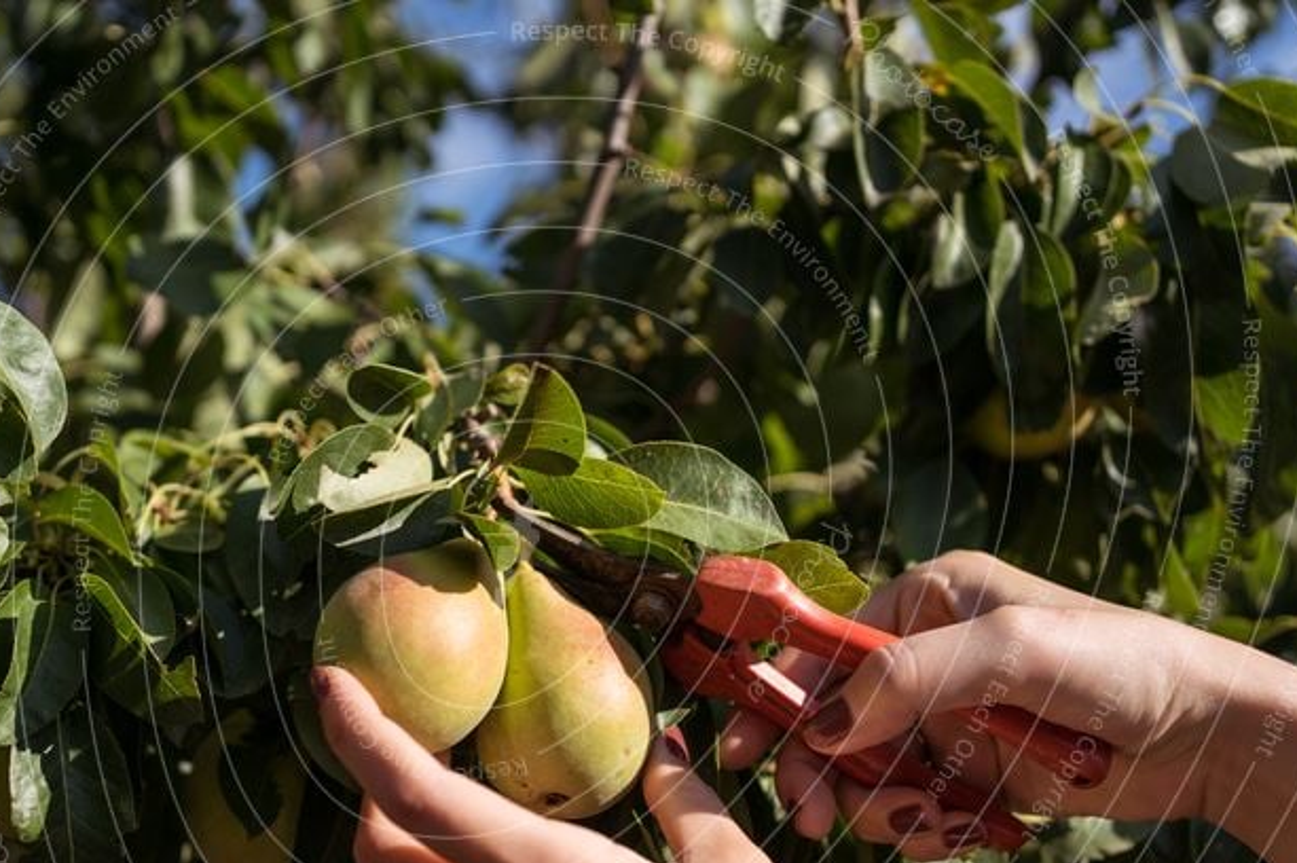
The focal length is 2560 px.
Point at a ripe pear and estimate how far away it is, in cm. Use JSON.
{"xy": [565, 707], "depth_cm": 75.7}
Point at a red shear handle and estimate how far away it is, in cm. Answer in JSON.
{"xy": [851, 641], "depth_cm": 78.8}
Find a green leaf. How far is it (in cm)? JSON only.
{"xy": [79, 821], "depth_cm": 77.1}
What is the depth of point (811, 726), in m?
0.793
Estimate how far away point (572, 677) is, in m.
0.758
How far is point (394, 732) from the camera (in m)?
0.739
